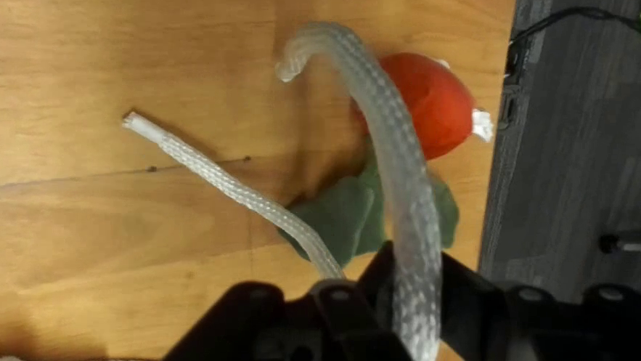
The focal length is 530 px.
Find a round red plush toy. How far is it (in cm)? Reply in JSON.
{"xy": [435, 109], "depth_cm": 36.1}
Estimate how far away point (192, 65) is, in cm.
35.7
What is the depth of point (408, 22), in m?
0.40
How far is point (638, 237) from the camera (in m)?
2.27
